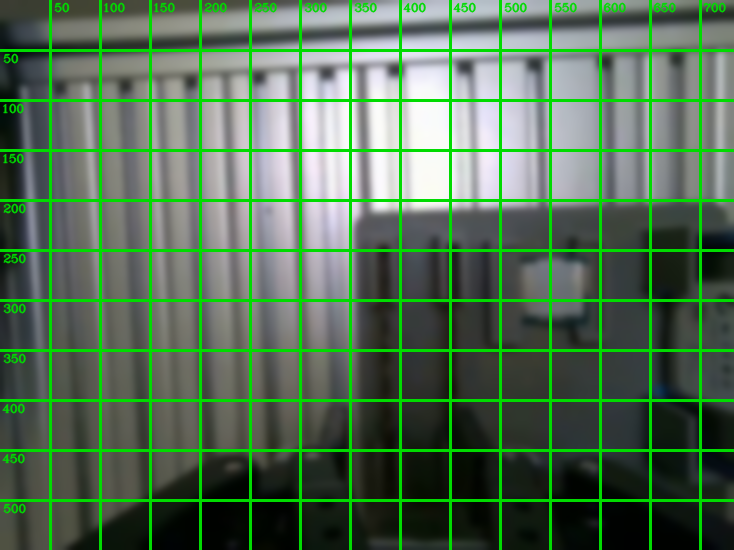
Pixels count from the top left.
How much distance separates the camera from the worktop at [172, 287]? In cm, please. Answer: 27
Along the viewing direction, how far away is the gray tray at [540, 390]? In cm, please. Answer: 25
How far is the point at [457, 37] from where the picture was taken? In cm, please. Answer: 26
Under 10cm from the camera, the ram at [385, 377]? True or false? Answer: False
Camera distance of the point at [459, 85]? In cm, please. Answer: 26
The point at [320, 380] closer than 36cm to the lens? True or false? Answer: True
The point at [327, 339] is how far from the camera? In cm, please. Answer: 26
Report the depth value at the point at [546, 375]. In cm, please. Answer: 25
